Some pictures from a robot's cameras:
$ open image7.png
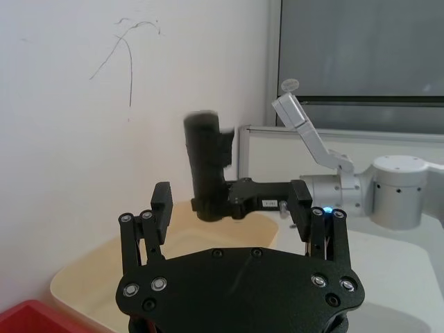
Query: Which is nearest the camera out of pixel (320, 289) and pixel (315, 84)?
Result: Pixel (320, 289).
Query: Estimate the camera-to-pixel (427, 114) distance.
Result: Approx. 91.0 cm.
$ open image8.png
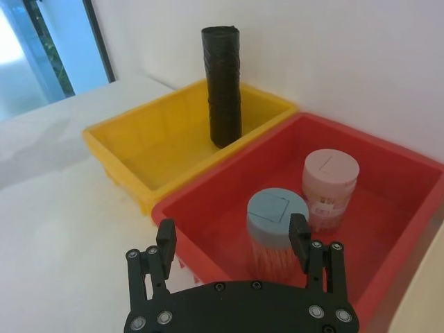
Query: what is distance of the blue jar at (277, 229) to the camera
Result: Approx. 20.4 cm.
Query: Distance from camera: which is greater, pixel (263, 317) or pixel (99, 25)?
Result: Pixel (99, 25).
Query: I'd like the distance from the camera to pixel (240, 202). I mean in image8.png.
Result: Approx. 32.5 cm.
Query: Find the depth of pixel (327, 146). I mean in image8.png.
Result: Approx. 33.8 cm.
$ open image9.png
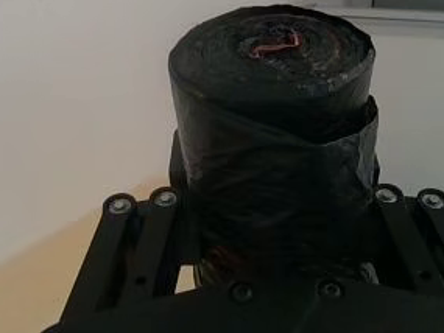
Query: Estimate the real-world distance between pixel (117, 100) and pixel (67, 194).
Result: Approx. 10.4 cm.
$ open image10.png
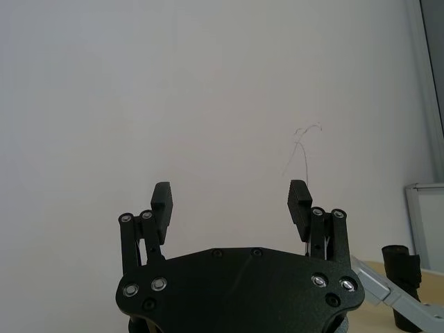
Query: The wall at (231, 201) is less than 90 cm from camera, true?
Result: Yes.
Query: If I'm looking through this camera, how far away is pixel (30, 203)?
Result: Approx. 34.2 cm.
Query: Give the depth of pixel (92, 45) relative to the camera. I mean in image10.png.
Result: Approx. 39.4 cm.
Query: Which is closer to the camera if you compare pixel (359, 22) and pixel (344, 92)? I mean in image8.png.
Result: Pixel (359, 22).
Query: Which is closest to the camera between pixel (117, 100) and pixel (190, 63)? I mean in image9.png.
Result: Pixel (190, 63).
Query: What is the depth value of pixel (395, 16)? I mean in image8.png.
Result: Approx. 24.5 cm.
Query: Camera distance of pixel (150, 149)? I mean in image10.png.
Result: Approx. 43.8 cm.
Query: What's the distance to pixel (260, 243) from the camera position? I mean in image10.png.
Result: Approx. 56.3 cm.
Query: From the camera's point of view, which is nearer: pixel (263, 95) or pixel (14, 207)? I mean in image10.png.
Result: Pixel (14, 207).
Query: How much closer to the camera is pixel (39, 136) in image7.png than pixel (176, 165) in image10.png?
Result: 11.7 cm.
